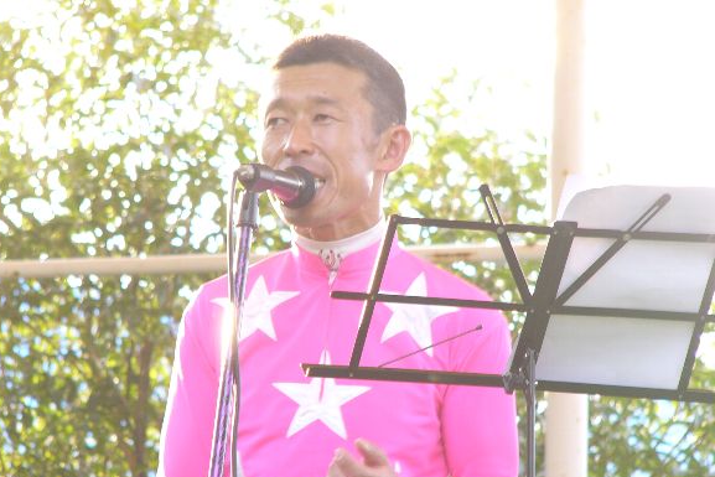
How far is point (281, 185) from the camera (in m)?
7.474
